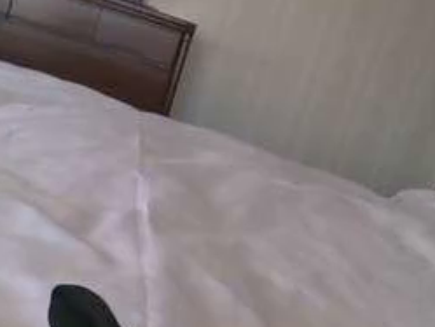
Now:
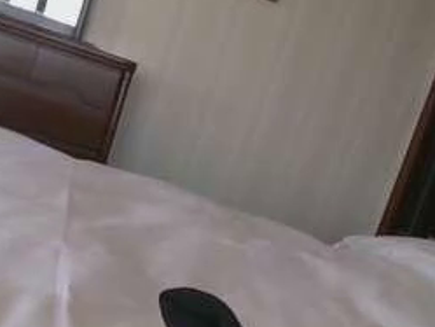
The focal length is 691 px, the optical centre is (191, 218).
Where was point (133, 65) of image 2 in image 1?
[193, 27]
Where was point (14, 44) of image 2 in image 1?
[77, 7]
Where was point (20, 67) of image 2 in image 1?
[83, 30]
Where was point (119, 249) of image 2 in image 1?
[187, 182]
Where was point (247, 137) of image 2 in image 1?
[304, 98]
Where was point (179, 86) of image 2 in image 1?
[237, 48]
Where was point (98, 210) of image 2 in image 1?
[167, 152]
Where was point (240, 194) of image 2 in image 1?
[297, 155]
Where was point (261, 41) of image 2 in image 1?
[319, 1]
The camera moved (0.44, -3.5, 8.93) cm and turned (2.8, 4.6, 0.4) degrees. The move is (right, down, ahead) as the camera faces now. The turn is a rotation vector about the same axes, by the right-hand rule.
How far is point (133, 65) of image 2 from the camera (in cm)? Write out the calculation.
Same point in image 1: (193, 27)
Lens distortion: small
Without the rotation = (193, 27) rotated by (-2.8, -4.6, -0.4) degrees = (137, 63)
Shift in x = 137 - 133 = 4 px, too small to triangulate
Estimated depth ≈ 286.9 cm
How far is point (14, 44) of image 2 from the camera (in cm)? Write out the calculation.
Same point in image 1: (77, 7)
Lens distortion: small
Without the rotation = (77, 7) rotated by (-2.8, -4.6, -0.4) degrees = (20, 41)
Shift in x = 20 - 14 = 6 px, too small to triangulate
Estimated depth ≈ 274.5 cm
